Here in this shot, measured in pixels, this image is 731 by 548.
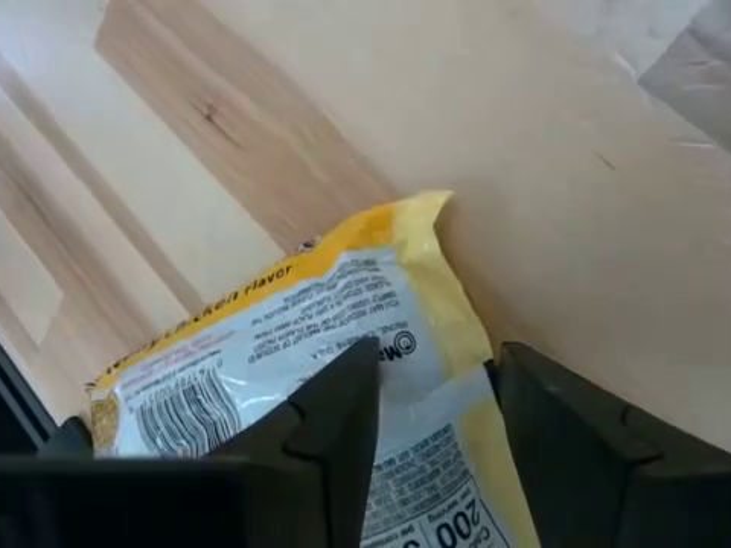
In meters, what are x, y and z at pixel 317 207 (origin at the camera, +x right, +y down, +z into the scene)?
(-0.013, -0.019, 0.143)

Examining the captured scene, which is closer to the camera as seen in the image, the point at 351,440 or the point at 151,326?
the point at 351,440

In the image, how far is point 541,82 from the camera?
11.1 centimetres

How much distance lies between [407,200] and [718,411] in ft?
0.280

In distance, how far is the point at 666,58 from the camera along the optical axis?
9.8 cm

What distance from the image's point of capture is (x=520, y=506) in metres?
0.113

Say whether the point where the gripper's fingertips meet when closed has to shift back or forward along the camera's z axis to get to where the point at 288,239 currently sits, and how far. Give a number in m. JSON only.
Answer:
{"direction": "forward", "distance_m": 0.042}

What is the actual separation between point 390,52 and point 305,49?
1.04 inches

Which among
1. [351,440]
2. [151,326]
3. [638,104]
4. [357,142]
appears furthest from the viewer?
[151,326]

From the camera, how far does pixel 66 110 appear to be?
7.52 inches

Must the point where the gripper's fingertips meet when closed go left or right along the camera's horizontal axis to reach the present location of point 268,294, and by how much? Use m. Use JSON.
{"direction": "left", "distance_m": 0.042}

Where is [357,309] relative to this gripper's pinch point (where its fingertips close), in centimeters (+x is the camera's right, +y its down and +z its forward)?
(-1.9, -1.1, 1.0)

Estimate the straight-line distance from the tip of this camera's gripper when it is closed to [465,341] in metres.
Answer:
0.010

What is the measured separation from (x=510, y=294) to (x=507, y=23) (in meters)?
0.063

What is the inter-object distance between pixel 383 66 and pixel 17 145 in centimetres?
16.6

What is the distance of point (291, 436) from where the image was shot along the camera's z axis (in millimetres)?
64

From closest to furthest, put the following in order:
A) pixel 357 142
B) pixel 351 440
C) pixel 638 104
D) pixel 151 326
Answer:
1. pixel 351 440
2. pixel 638 104
3. pixel 357 142
4. pixel 151 326

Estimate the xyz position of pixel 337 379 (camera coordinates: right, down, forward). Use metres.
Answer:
(-0.005, 0.017, 0.082)

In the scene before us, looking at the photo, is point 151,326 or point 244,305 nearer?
point 244,305

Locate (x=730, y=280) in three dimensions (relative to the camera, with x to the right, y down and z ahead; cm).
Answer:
(7.5, 0.1, 9.8)

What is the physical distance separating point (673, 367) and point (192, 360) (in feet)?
0.394

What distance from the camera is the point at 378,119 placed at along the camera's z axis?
0.430 ft

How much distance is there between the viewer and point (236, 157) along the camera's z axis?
0.155 meters

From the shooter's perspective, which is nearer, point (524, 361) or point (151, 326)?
point (524, 361)

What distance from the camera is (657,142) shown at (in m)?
0.101

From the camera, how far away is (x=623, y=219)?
4.17 inches
